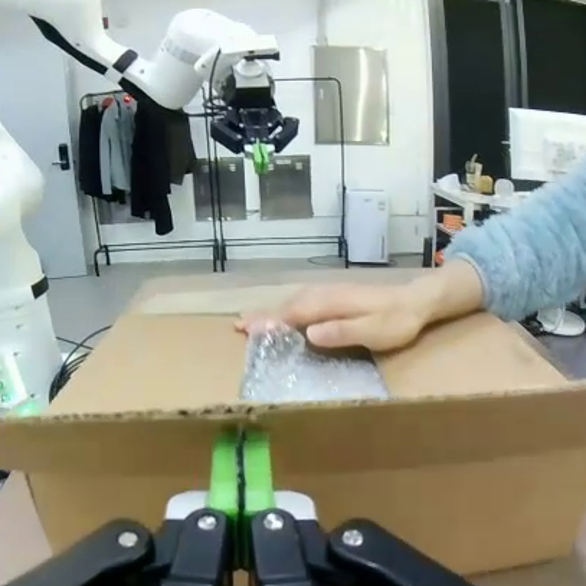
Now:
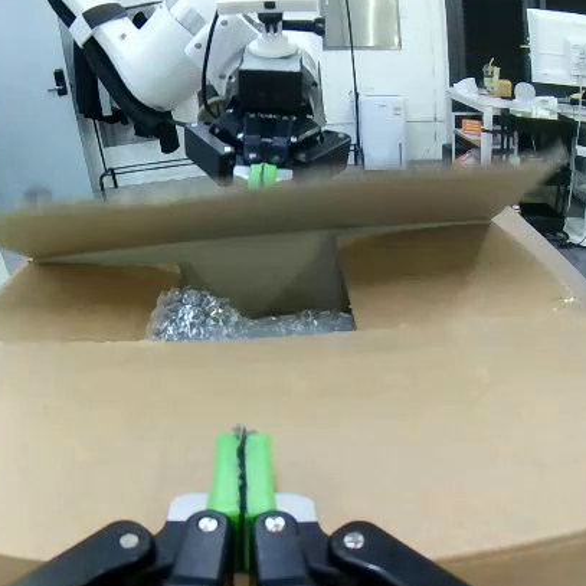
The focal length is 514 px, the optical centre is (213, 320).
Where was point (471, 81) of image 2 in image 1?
[454, 177]
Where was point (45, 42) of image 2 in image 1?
[53, 116]
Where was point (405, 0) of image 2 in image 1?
[395, 98]
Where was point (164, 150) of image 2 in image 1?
[159, 232]
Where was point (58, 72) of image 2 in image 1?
[62, 147]
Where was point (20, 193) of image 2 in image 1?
hidden
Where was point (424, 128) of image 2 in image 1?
[406, 222]
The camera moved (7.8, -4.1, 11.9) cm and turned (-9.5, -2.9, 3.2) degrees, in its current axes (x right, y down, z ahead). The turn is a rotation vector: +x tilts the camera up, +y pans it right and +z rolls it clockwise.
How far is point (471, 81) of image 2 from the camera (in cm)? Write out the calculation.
Match in image 1: (454, 177)
Lens distortion: too large to triangulate
Depth by eye ~ 266.3 cm
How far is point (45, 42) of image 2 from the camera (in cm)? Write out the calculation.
Match in image 1: (53, 116)
Lens distortion: too large to triangulate
Depth by eye ~ 333.9 cm
